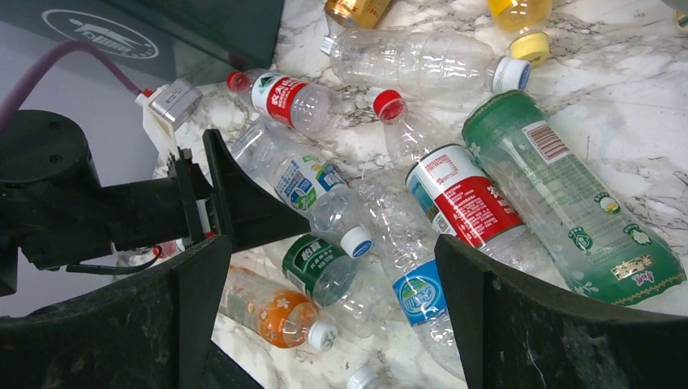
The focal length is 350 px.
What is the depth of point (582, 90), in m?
0.299
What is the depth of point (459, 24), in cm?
37.9
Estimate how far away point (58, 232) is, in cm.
25.3
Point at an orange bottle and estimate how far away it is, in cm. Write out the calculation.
Location: (273, 309)
Endpoints: (266, 340), (288, 288)
Size in the image = √((288 − 266)² + (340 − 288)²) = 56 px
Actual size ≈ 6.1 cm
Depth = focal length × actual size / size in the image = 350 × 6.1 / 56 = 38.1 cm
